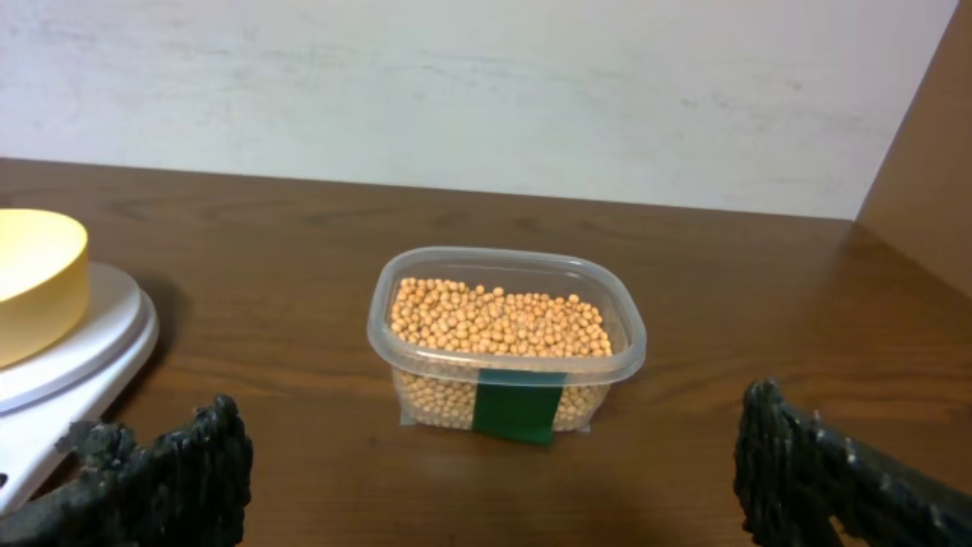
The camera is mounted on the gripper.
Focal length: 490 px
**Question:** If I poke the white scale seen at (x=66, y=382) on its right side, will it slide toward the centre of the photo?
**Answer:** no

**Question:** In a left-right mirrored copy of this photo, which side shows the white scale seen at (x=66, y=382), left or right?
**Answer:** right

